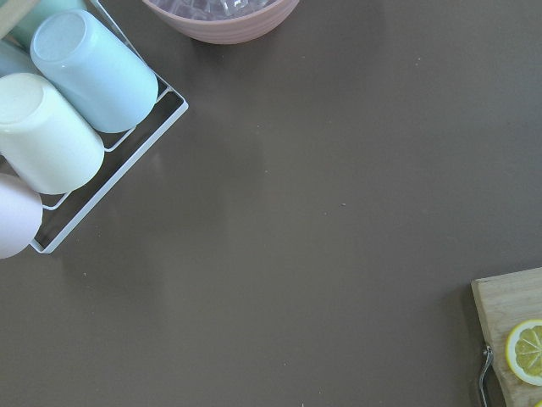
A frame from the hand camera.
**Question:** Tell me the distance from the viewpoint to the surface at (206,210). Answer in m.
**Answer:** That's 0.427 metres.

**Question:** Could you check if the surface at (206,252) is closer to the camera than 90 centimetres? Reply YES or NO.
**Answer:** YES.

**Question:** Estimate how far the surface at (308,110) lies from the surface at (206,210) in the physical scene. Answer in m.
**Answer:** 0.158 metres

